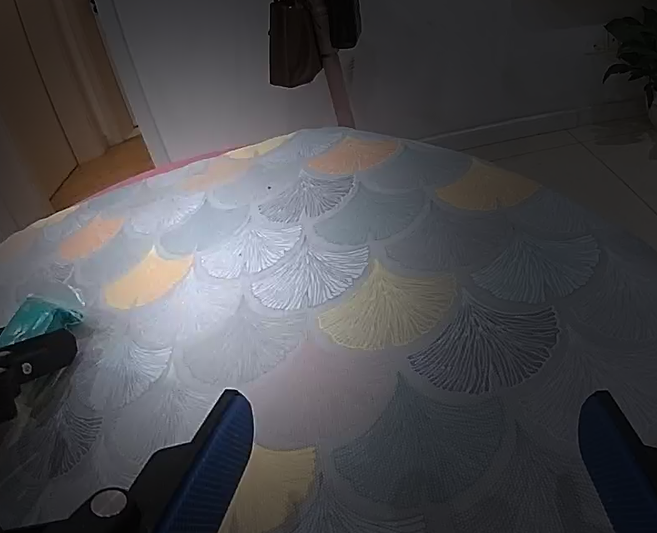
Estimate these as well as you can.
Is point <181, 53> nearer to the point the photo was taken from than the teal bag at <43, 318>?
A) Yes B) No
B) No

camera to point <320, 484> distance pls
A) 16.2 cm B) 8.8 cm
A) 16.2 cm

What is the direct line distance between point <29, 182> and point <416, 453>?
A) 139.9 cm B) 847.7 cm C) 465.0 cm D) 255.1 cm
D) 255.1 cm

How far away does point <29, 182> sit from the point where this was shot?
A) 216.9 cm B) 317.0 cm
A) 216.9 cm

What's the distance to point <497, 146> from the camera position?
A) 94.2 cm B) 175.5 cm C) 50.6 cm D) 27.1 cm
B) 175.5 cm

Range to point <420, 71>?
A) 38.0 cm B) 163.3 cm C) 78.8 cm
B) 163.3 cm

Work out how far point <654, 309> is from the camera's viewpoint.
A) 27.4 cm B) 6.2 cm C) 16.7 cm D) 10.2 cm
C) 16.7 cm

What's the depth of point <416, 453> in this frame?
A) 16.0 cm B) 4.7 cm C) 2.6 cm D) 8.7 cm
A) 16.0 cm

